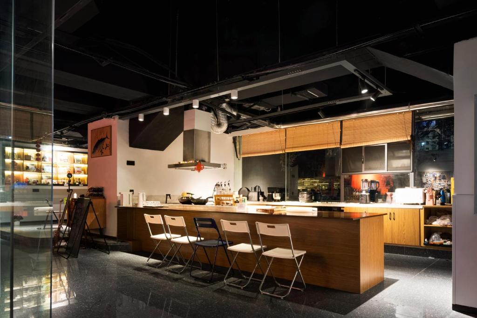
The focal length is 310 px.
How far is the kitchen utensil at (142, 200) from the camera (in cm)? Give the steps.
Opposite edges: (142, 192), (141, 207)
Physical size: about 30.0 cm
Size in the image = sqrt((142 - 141)^2 + (207 - 192)^2) = 15 px
Depth = focal length * physical size / size in the image = 310 * 30.0 / 15 = 620.0 cm
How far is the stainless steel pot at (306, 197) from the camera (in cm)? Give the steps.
Opposite edges: (298, 197), (311, 197)
Physical size: about 33.1 cm
Size in the image = 311 - 298 = 13 px
Depth = focal length * physical size / size in the image = 310 * 33.1 / 13 = 789.3 cm
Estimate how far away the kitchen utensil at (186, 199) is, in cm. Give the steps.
Opposite edges: (178, 198), (193, 198)
Physical size: about 31.2 cm
Size in the image = 193 - 178 = 15 px
Depth = focal length * physical size / size in the image = 310 * 31.2 / 15 = 644.8 cm
